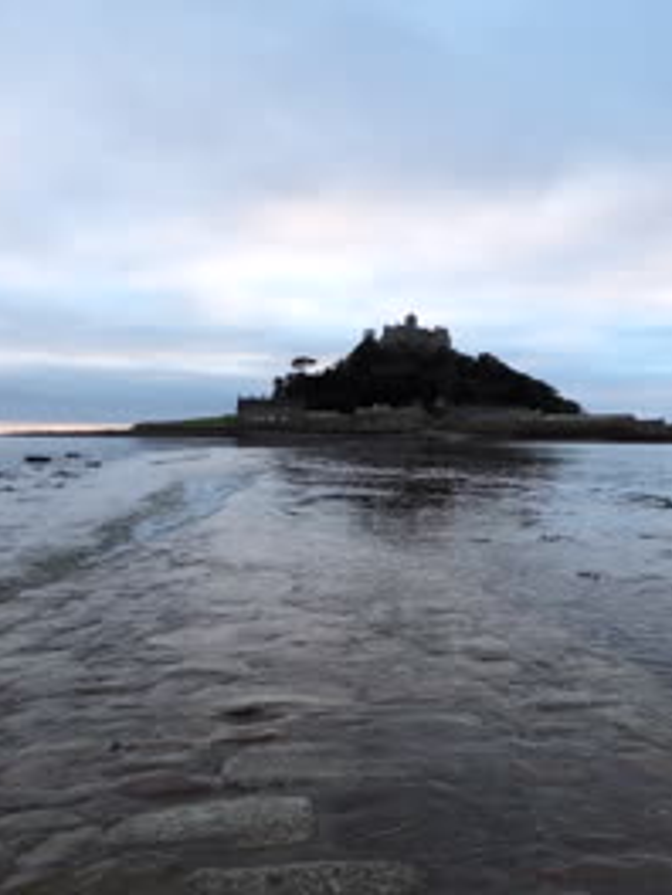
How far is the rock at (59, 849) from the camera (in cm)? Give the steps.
Opposite edges: (20, 865), (99, 828)
True span ≈ 39.8 cm
Span in pixels = sqrt((99 - 20)^2 + (865 - 828)^2) = 87 px
Focal length ≈ 710 px
Distance from the camera = focal length * true span / span in pixels = 710 * 39.8 / 87 = 324.8 cm
